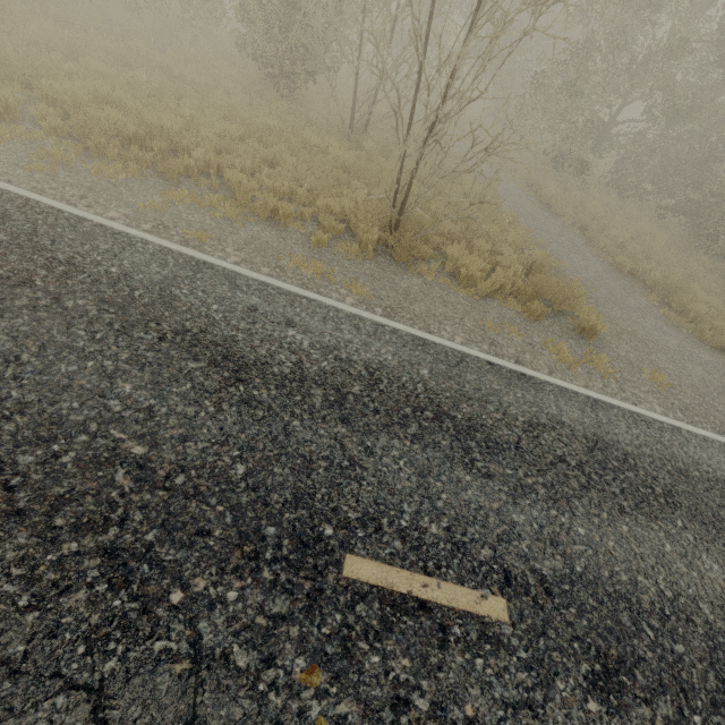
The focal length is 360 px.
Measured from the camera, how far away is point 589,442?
5.12 meters

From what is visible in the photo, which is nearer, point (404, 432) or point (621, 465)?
point (404, 432)

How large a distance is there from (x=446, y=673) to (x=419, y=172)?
40.3 feet

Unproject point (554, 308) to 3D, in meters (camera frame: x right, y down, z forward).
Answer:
(4.36, -1.22, 8.23)

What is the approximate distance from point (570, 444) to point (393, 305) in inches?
136

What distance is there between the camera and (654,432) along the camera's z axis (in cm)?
583

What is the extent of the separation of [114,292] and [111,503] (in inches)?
106

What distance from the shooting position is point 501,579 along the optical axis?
335 centimetres

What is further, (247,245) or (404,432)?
(247,245)

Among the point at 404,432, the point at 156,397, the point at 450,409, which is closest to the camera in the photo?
the point at 156,397

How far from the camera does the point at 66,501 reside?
9.06 ft

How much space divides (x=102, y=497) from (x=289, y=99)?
47.1ft

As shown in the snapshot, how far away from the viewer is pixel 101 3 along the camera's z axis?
14.5 m

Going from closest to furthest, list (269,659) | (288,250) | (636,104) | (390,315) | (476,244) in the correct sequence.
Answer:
1. (269,659)
2. (390,315)
3. (288,250)
4. (476,244)
5. (636,104)

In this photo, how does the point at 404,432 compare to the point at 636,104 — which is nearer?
the point at 404,432

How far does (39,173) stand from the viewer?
5891 millimetres

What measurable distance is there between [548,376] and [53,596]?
6.47 m

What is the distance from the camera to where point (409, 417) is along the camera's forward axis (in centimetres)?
441

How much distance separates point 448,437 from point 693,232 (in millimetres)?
21339

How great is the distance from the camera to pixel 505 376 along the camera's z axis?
5668 mm

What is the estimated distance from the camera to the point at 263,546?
9.68ft

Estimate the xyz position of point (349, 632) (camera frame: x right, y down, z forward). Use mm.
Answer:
(-98, 2038, 2734)

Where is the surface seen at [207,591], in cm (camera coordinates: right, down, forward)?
(-113, 167, 265)
